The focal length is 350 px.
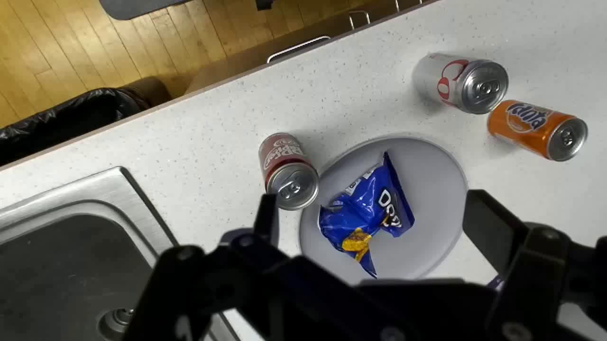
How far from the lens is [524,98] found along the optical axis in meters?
0.493

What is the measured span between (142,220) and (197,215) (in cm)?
6.7

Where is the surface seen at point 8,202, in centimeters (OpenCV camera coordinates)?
(-34.6, 4.2, 40.2)

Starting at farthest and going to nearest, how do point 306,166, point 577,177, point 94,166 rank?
point 577,177 → point 94,166 → point 306,166

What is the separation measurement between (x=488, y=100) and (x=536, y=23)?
187mm

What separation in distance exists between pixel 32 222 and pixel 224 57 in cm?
91.7

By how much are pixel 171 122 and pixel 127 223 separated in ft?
0.481

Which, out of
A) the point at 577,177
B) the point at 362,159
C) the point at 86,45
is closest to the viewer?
the point at 362,159

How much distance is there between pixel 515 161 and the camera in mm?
533

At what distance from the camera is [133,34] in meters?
1.123

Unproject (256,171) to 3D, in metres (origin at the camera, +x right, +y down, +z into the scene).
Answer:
(-0.066, 0.006, 0.450)

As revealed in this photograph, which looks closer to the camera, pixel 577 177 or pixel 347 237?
pixel 347 237

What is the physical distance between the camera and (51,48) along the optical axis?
109.1 centimetres

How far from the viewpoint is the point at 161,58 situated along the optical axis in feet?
3.836

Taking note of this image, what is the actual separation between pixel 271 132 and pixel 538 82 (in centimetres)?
38.3

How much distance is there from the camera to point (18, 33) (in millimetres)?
1059

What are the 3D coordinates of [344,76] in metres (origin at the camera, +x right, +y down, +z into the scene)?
(0.047, -0.111, 0.428)

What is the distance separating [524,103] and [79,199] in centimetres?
58.0

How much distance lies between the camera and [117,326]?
67.4 cm

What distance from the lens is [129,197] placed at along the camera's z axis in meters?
0.427

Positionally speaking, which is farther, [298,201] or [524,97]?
[524,97]

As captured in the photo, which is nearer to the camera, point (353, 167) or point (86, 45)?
point (353, 167)

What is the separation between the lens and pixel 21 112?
45.01 inches
